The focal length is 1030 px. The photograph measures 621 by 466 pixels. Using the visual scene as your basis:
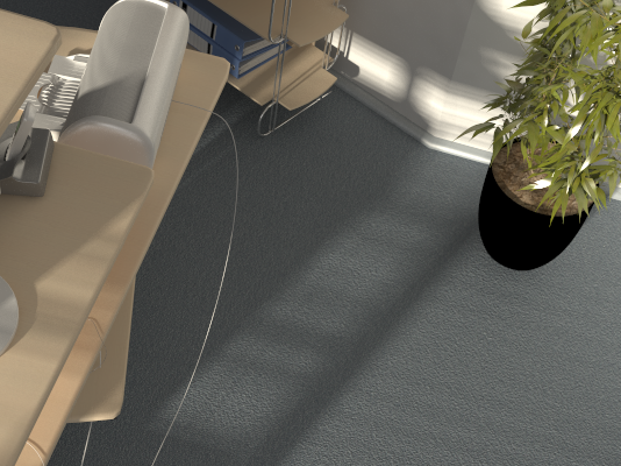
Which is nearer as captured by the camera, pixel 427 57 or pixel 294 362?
pixel 294 362

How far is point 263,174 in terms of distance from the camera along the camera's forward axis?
129 inches

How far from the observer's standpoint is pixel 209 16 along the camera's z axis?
3324 mm

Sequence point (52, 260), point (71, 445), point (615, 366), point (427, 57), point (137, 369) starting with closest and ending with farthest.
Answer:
point (52, 260) → point (71, 445) → point (137, 369) → point (615, 366) → point (427, 57)

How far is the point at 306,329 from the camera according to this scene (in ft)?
9.51

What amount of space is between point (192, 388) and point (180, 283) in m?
0.35

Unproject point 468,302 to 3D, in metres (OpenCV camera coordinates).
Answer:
(0.47, 0.21, 3.04)

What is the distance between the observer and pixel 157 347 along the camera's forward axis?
2.79 meters

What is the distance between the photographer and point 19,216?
1.87m

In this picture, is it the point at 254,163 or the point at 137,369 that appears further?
the point at 254,163

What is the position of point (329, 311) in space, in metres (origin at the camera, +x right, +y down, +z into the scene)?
(0.06, 0.23, 2.95)

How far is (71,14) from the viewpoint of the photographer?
12.1ft

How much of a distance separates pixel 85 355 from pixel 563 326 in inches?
64.2

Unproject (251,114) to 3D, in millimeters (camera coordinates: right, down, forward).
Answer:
(-191, -387, 3459)

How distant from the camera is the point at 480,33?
3141 mm

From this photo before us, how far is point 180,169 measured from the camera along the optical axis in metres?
2.22

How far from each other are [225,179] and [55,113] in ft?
3.32

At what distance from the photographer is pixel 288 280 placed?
3008 millimetres

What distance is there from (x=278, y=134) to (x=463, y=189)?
0.63 metres

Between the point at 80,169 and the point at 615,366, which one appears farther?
the point at 615,366

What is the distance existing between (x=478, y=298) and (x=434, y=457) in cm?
58

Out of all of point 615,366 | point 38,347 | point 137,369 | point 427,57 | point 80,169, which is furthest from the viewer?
point 427,57

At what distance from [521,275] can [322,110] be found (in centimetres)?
90
